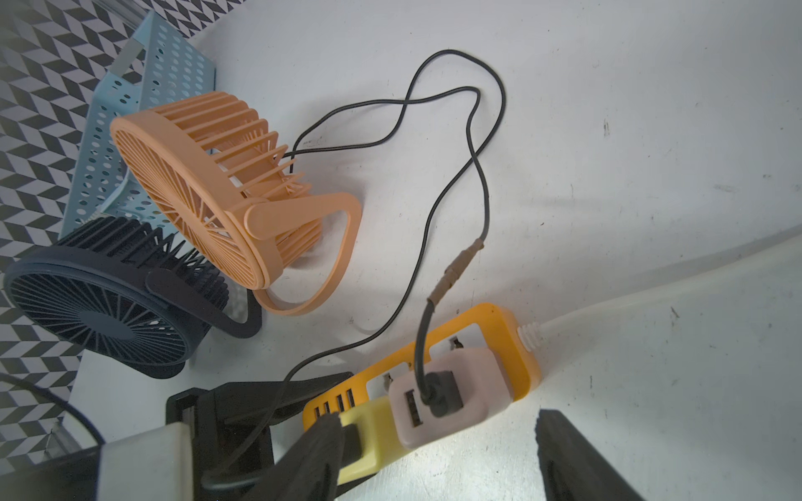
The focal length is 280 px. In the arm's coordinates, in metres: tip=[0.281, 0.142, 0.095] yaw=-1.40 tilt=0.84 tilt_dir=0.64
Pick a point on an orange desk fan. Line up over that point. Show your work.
Orange desk fan: pixel (201, 153)
Spot straight below the gripper: (453, 408)
Gap right in the image ≈ -0.132 m
Gap up in the image ≈ 0.119 m
Image right, in the arm's axes = (cos(yaw), sin(yaw)) = (cos(-1.40), sin(-1.40)) = (0.170, -0.985)
Image up, in the arm's axes = (-sin(yaw), cos(yaw)) = (0.985, 0.170)
Move = gap right * image right + gap up * image up = -0.132 * (0.170, -0.985) + 0.119 * (0.985, 0.170) = (0.095, 0.150) m
Target = tip + move = (0.281, 0.142) + (0.095, 0.150) = (0.376, 0.292) m
Length of the move = sqrt(0.095^2 + 0.150^2) = 0.178 m
Lined up before moving (within 0.02 m)? 0.178 >= 0.02, so no
